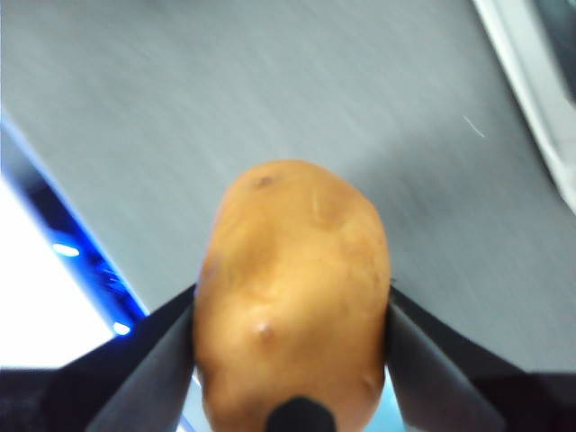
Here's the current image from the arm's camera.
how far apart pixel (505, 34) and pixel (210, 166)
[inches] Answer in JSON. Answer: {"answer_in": 11.4}
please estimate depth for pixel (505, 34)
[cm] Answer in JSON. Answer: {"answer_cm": 36.8}
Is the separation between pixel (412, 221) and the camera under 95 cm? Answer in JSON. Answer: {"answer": true}
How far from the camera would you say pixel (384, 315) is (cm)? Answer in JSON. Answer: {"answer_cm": 11.3}
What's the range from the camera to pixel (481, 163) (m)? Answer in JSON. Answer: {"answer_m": 0.408}
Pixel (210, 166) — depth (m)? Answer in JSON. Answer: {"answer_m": 0.349}
